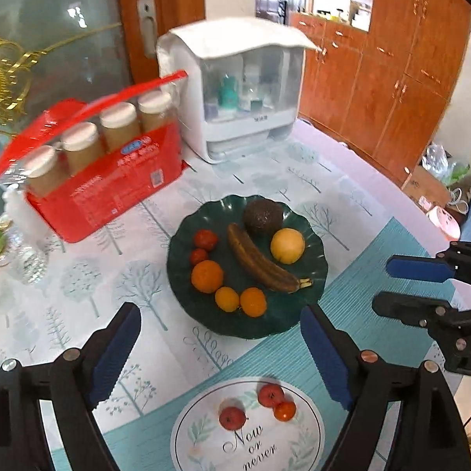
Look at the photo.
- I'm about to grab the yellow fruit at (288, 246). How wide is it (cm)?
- Maybe 5.1 centimetres.
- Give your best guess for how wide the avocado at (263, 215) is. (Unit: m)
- Probably around 0.064 metres.
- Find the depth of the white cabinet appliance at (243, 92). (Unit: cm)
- About 39.7 centimetres from the camera.
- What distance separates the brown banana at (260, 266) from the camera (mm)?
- It's roughly 324 millimetres from the lens.
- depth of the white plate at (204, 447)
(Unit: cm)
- Roughly 22.5 centimetres.
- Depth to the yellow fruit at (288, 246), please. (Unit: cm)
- Around 33.4 centimetres.
